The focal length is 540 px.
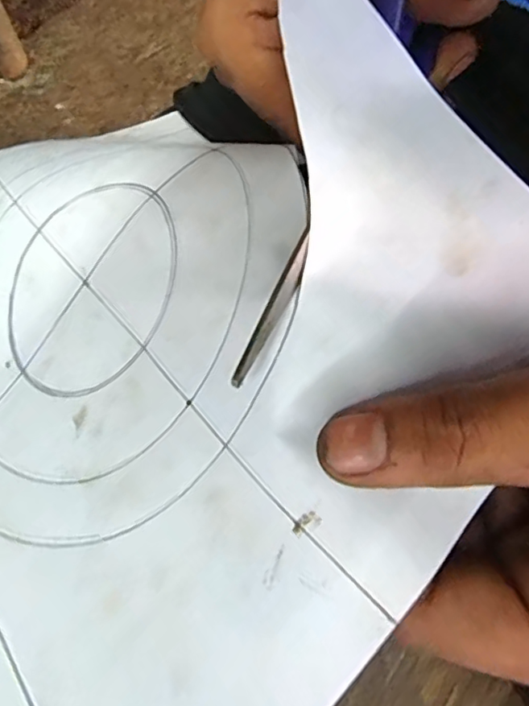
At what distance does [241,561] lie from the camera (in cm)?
13.8

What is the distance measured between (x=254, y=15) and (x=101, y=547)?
6.79 inches

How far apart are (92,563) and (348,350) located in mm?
93

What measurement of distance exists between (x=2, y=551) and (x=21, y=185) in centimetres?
14.4

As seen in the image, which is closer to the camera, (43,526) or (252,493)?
(252,493)

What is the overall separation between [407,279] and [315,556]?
73 millimetres

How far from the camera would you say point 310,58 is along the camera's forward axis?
0.140 m

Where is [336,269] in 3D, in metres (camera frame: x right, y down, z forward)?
(0.020, -0.024, 0.145)

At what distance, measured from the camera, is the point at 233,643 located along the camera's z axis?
0.445 feet

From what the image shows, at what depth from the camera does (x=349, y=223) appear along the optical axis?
0.480 ft

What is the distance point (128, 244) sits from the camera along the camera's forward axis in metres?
0.181

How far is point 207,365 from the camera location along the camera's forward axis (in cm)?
15.2

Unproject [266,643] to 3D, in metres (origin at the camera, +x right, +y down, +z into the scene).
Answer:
(0.001, 0.065, 0.131)

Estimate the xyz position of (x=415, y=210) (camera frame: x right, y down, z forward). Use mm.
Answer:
(43, -41, 149)

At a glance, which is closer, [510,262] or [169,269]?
[510,262]

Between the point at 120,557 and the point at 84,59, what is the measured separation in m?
0.916

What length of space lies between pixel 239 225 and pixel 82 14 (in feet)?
3.072

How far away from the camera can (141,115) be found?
823 millimetres

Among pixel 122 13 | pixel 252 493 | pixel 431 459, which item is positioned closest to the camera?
pixel 431 459

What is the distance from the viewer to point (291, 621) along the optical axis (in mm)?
128

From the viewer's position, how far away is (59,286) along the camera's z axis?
19.2 centimetres

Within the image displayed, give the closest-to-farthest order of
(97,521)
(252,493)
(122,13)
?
(252,493)
(97,521)
(122,13)

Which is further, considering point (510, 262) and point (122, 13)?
point (122, 13)
